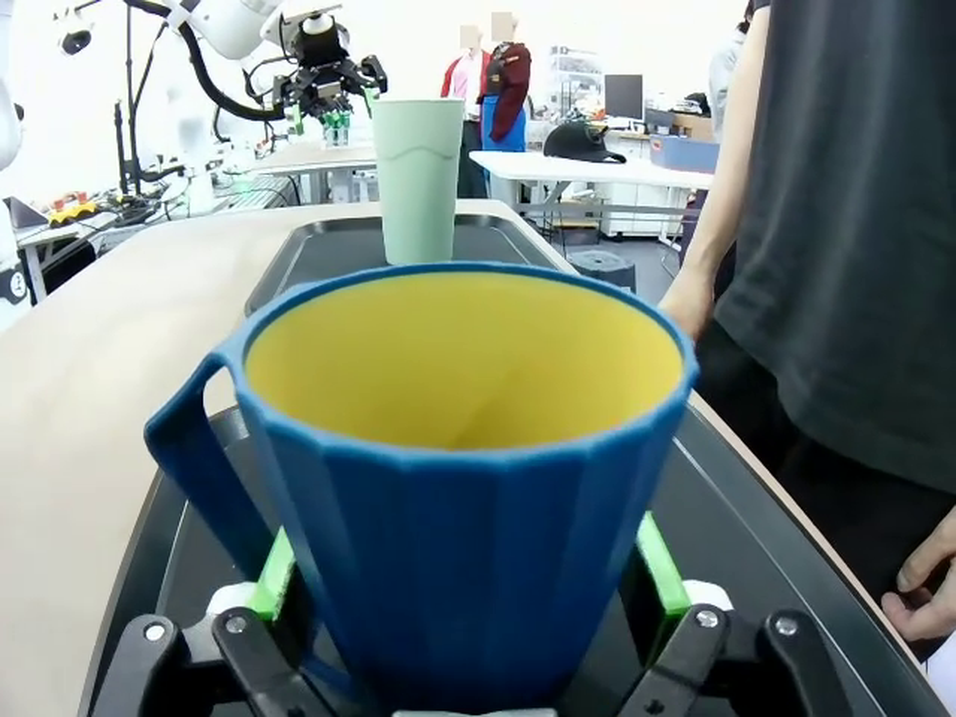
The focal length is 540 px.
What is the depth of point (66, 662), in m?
0.133
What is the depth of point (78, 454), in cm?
24.2
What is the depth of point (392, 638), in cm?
8.8
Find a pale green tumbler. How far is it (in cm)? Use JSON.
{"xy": [416, 130], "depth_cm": 43.9}
